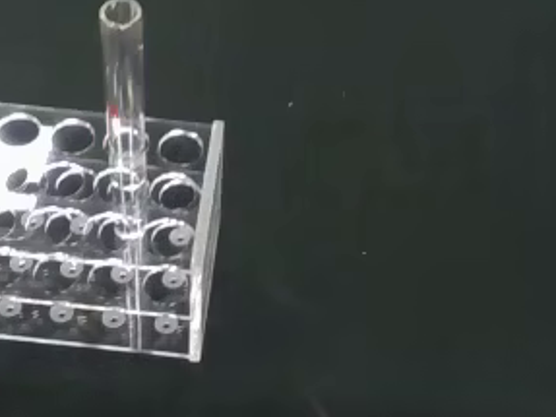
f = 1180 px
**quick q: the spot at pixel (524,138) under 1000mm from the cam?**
yes

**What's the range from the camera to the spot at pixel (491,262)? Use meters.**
around 0.569m

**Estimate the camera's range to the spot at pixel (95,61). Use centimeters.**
around 63.1cm

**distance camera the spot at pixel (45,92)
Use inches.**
around 24.2in

